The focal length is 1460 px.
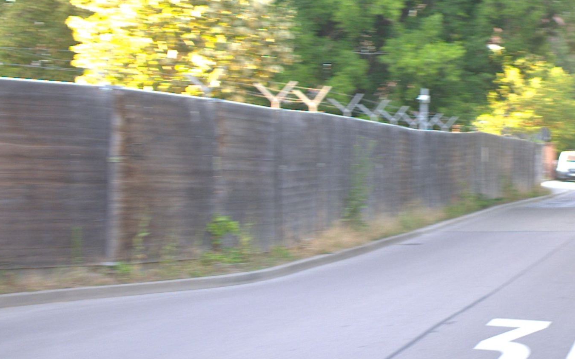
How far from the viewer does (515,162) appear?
48.7 metres

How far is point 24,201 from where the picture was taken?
15914 millimetres

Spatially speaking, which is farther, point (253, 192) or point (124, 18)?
point (124, 18)

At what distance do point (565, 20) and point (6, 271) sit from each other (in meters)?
28.7

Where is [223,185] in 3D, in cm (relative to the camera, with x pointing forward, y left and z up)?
(1901, 84, -7)

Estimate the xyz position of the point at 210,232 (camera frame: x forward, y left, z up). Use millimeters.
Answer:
(18530, 978, -672)

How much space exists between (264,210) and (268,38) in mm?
5264

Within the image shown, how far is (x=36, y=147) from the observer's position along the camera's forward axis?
16.0m

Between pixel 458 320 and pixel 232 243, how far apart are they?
627 centimetres

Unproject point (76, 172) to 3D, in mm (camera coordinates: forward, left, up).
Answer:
(16376, 2358, 79)

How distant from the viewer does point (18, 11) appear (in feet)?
96.1

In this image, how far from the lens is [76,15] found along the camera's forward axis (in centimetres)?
2858

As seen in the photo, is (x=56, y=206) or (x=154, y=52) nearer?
(x=56, y=206)

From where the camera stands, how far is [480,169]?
40.8 metres

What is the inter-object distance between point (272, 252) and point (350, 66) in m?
18.9

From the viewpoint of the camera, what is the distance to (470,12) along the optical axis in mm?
41091

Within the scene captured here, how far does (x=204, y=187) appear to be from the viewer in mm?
18536

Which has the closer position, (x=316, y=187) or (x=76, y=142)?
(x=76, y=142)

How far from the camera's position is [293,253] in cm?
2092

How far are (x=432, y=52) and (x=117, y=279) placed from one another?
72.9 ft

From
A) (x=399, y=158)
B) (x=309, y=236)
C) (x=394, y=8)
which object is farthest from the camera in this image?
(x=394, y=8)

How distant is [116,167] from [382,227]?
1038 cm

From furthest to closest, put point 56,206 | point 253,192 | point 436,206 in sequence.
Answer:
point 436,206 → point 253,192 → point 56,206
